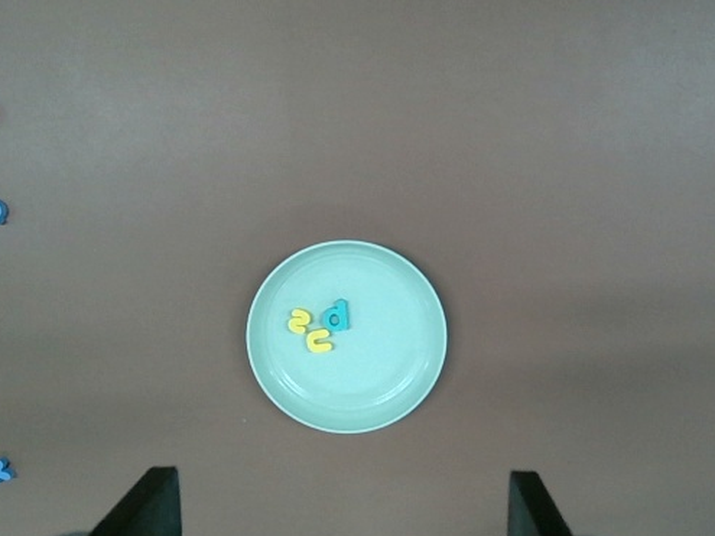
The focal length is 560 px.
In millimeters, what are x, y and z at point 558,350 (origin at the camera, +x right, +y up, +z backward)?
(211, -86, -574)

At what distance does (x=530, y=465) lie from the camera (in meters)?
0.595

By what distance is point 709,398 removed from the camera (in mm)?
575

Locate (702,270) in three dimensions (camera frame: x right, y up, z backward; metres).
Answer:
(0.356, -0.003, -0.555)

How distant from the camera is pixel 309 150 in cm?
55.3

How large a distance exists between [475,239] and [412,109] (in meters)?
0.142

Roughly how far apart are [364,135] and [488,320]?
0.739 ft

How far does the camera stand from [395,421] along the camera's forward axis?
1.943 ft

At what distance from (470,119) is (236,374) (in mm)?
354

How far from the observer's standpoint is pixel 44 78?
55.2 cm

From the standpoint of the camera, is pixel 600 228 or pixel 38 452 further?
pixel 38 452

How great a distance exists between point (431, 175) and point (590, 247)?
178 millimetres

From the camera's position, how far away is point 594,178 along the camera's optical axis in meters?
0.545

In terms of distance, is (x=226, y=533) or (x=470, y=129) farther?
(x=226, y=533)

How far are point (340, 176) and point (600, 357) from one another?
0.329 meters

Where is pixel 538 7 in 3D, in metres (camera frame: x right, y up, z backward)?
(0.171, 0.246, -0.523)

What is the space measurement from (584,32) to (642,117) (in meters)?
0.100

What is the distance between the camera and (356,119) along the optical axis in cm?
54.6

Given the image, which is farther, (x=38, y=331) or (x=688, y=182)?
(x=38, y=331)

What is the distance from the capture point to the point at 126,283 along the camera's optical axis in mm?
582

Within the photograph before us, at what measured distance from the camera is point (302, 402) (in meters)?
0.583
